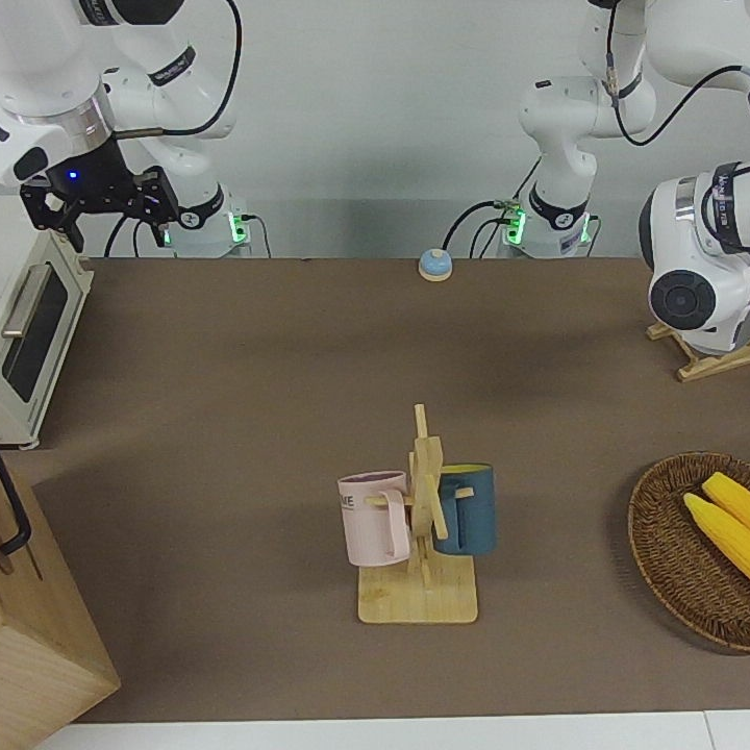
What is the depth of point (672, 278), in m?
0.708
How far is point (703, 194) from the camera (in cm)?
70.4
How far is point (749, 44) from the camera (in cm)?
70.1
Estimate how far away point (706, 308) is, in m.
0.699
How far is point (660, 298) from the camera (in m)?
0.724
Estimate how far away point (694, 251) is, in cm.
70.8
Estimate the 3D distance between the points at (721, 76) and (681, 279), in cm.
24.8
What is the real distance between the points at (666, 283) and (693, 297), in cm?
3.2
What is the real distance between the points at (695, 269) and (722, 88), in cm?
24.3
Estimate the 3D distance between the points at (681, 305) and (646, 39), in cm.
34.4
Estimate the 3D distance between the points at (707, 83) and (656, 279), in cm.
25.2
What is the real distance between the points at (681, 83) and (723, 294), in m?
0.281
